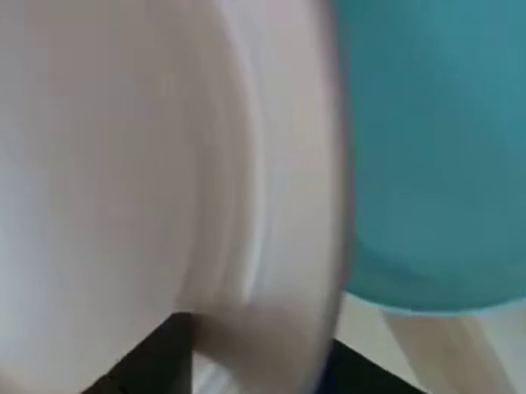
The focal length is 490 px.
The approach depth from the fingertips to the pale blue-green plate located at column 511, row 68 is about 12.6cm.
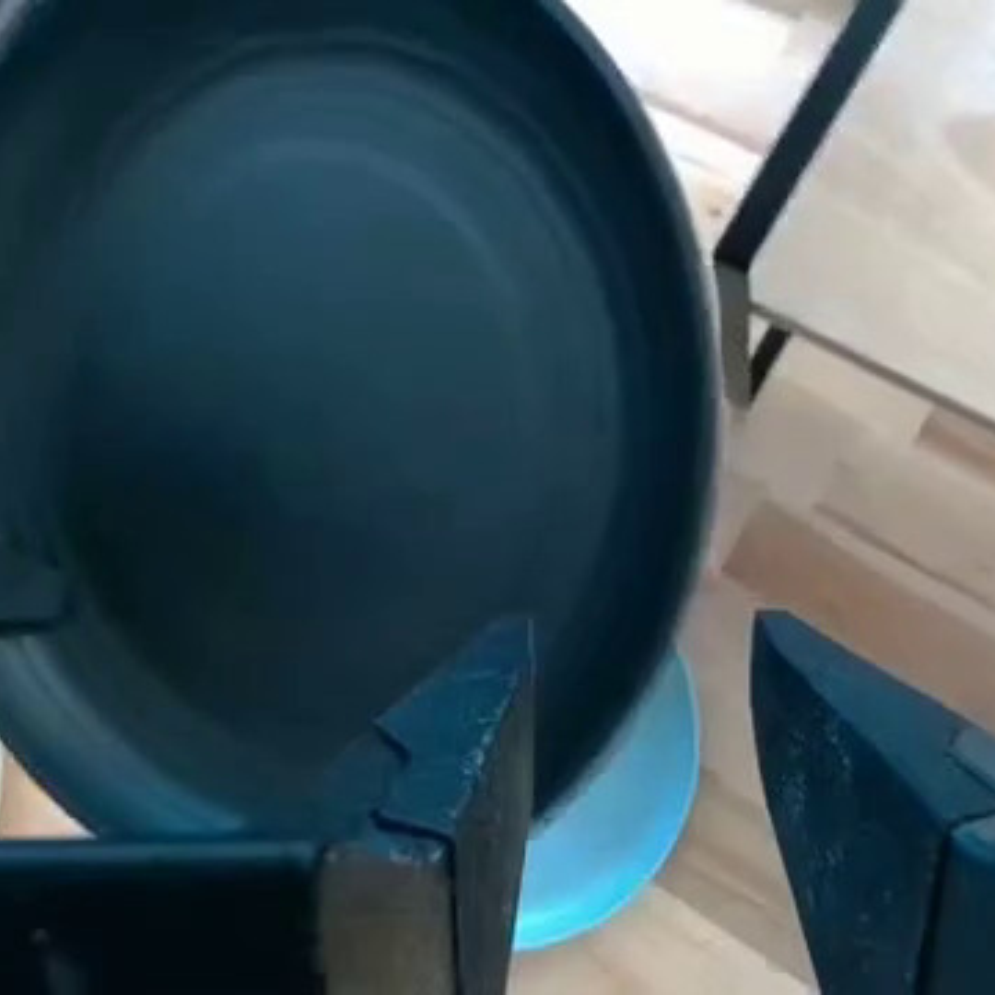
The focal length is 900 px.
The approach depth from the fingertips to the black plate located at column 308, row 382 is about 11.8cm.
